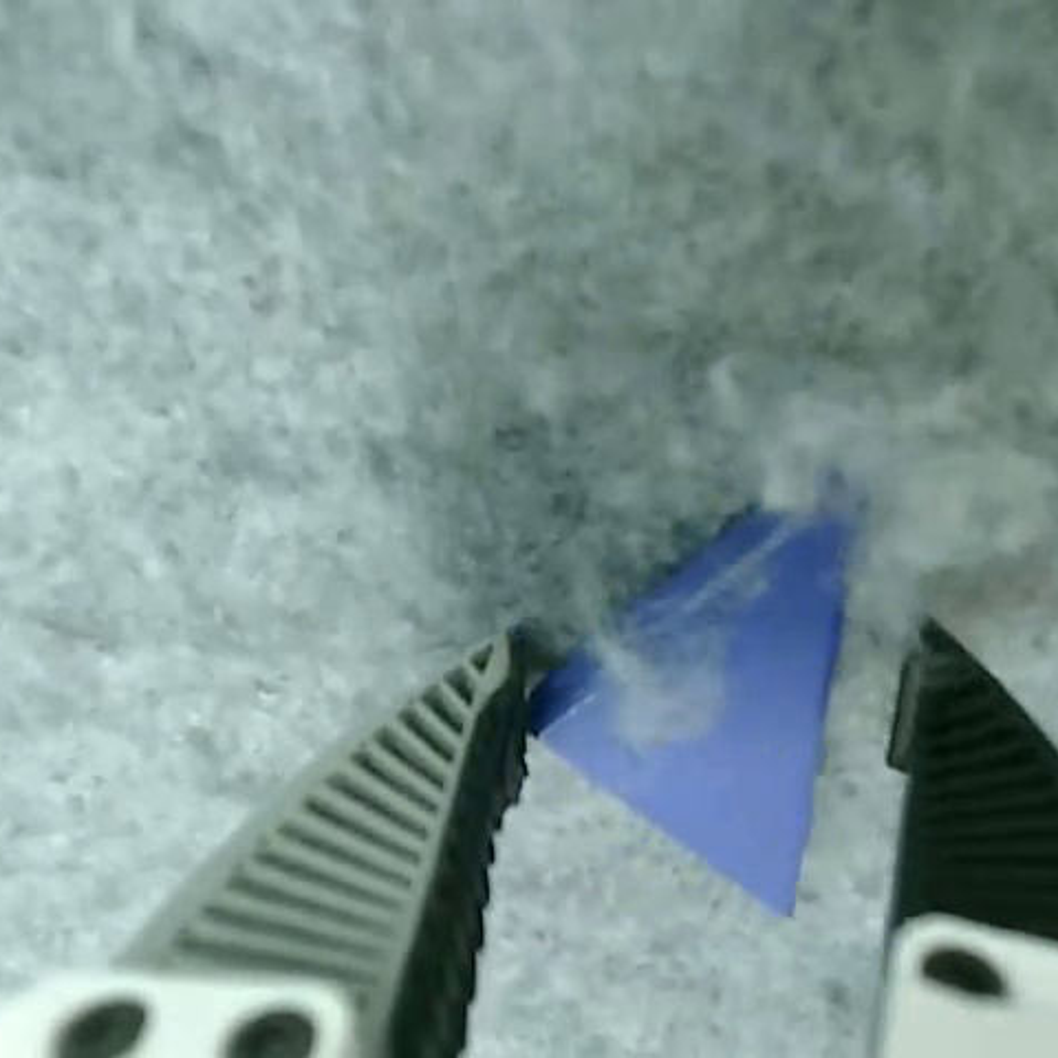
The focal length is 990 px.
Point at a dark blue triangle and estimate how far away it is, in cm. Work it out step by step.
Position in the image: (730, 706)
Opposite edges: (556, 670), (826, 713)
Apparent span = sqrt((826 - 556)**2 + (713 - 670)**2) = 273 px
Actual span ~ 3.4 cm
Distance from the camera = focal length * actual span / apparent span = 990 * 3.4 / 273 = 12.3 cm
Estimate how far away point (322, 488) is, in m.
0.116
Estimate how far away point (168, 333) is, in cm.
10.7
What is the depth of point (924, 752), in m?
0.102
